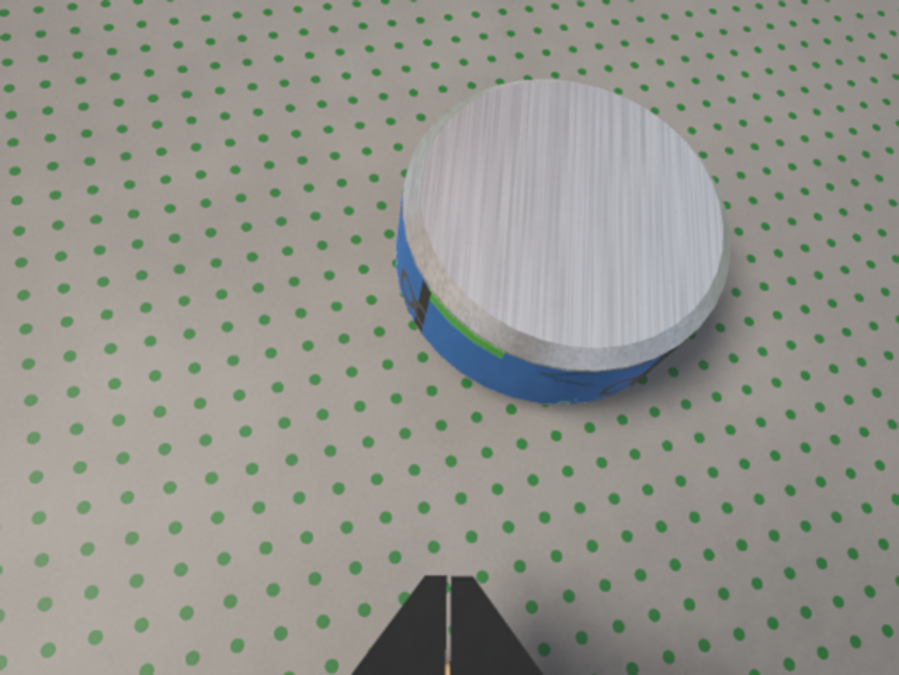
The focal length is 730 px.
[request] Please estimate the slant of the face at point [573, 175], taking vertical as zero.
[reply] 90 deg
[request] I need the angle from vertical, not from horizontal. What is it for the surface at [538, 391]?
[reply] 0 deg
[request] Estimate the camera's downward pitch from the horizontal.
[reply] 66 deg
